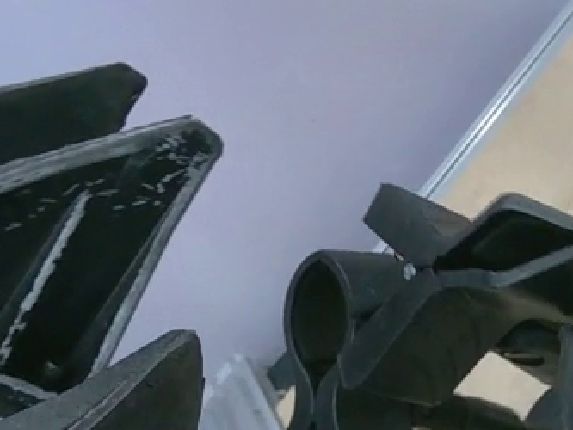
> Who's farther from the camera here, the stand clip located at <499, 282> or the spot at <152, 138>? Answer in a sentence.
Looking at the stand clip located at <499, 282> and the spot at <152, 138>, the one further back is the spot at <152, 138>.
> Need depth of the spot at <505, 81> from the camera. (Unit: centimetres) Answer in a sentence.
The camera sees the spot at <505, 81> at a depth of 64.7 cm.
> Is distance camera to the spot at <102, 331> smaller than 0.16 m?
No
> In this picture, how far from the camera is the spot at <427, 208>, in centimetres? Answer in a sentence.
Along the camera's viewing axis, the spot at <427, 208> is 17.1 cm out.
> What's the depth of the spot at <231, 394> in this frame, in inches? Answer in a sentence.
The z-distance from the camera to the spot at <231, 394> is 27.8 in.
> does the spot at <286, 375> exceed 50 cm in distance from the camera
Yes
